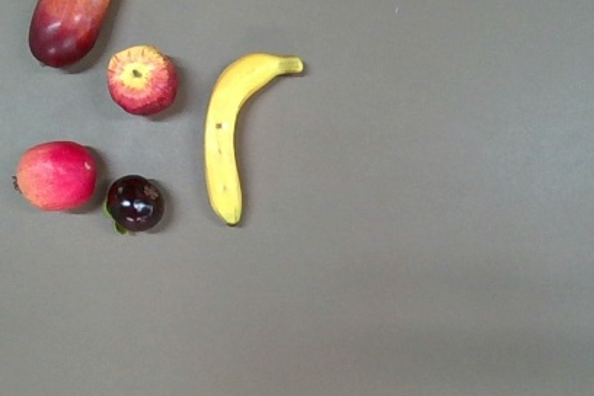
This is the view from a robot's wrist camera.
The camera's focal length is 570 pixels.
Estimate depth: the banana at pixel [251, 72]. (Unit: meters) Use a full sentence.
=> The banana at pixel [251, 72] appears at a camera distance of 0.59 meters.
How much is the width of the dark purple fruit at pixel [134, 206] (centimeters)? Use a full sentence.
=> The true width of the dark purple fruit at pixel [134, 206] is 6 centimeters.
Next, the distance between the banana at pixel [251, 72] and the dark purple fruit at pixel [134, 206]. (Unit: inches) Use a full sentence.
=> In the real scene, the banana at pixel [251, 72] and the dark purple fruit at pixel [134, 206] are separated by 7 inches, point to point.
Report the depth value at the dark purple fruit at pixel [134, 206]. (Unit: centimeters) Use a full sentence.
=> Seen from the camera, the dark purple fruit at pixel [134, 206] lies at a depth of 59 centimeters.
